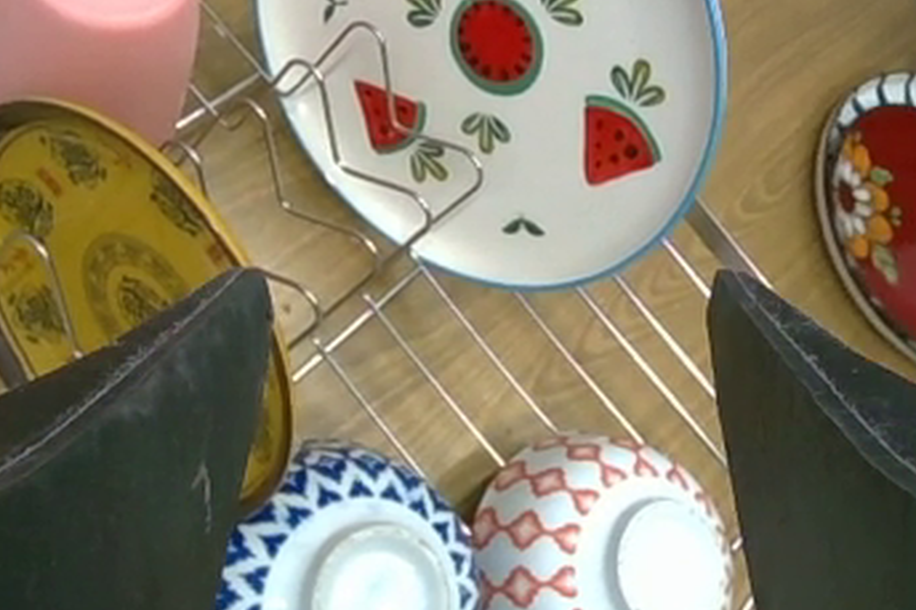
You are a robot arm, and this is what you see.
- end effector tip to the yellow plate at (102, 243) distance: 0.229 m
- distance, fingertips to the big white plate at (493, 30): 0.261 m
- fingertips to the matte pink cup at (81, 19) along approach axis: 0.148 m
- the matte pink cup at (81, 19) offset left or right: 0.127 m to the left
